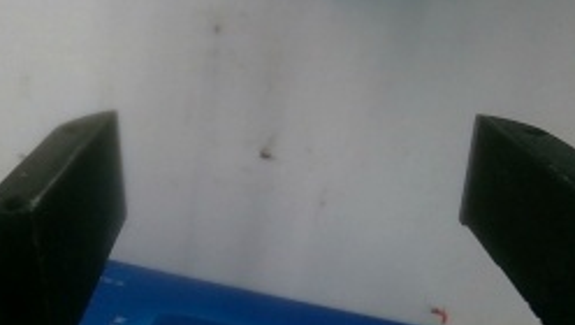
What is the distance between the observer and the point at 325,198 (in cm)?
29.2

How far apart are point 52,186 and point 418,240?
0.248 meters

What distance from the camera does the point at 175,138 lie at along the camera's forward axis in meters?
0.292

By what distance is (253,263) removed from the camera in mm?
305

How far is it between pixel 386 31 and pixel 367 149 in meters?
0.065

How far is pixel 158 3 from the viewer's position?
274 millimetres

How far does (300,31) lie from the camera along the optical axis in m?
0.271

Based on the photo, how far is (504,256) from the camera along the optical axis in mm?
97

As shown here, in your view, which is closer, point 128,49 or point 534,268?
point 534,268

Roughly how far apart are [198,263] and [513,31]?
0.218 m

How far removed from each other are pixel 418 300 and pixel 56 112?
0.241 m

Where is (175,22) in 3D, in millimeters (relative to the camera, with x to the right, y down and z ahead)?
(-64, -79, 276)

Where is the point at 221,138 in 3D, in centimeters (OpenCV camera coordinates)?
(-3.9, -1.4, 28.9)

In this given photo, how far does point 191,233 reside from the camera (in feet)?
1.000

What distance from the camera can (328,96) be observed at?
0.278 m

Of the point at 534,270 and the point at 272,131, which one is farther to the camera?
the point at 272,131

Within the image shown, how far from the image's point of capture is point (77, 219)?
0.080 metres

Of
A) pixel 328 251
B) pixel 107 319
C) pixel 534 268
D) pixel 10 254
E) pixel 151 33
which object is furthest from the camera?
pixel 328 251

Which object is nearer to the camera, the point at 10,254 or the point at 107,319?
the point at 10,254

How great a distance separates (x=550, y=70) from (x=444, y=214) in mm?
92

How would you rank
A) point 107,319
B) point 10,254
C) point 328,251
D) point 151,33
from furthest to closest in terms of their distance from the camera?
point 328,251 > point 151,33 > point 107,319 > point 10,254

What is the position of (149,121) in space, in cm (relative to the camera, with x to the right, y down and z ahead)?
(-8.2, -2.4, 29.1)

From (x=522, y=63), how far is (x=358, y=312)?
0.164m
